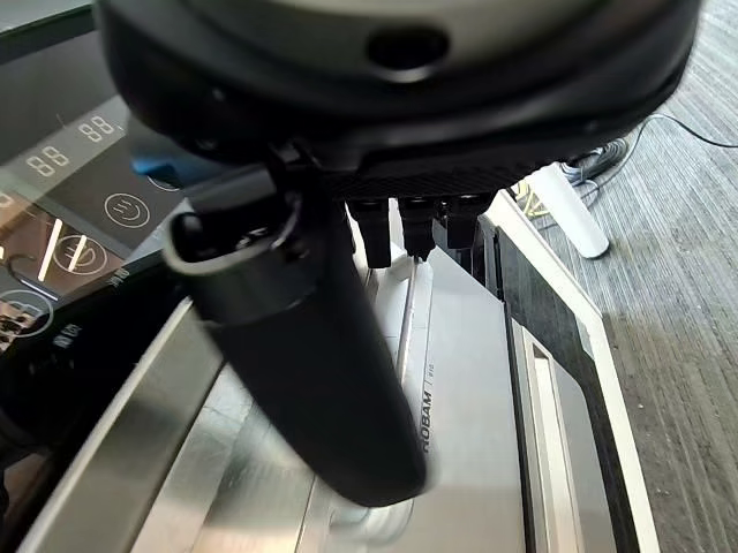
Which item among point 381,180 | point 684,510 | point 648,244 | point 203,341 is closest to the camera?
point 381,180

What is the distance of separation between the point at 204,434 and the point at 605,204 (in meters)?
1.003

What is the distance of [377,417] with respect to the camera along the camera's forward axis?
0.315ft

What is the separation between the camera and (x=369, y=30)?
43mm

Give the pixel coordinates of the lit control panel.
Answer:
[69, 219]

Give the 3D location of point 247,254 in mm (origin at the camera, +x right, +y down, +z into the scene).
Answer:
(-22, -6, 63)

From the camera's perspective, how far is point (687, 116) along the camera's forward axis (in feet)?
2.688

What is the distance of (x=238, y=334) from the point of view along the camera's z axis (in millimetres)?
71

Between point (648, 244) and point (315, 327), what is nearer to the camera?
point (315, 327)

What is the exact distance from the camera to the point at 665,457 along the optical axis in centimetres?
51.4

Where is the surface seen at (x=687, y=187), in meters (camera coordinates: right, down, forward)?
(0.677, -0.218, 0.737)

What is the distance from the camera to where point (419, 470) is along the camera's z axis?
0.113m

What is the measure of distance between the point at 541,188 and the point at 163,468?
0.756 m

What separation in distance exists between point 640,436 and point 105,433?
2.302 feet

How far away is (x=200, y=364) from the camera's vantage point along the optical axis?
0.124 metres

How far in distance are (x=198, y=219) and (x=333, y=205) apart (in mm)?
26

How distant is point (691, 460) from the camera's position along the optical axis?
0.491 metres

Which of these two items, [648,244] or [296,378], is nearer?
[296,378]
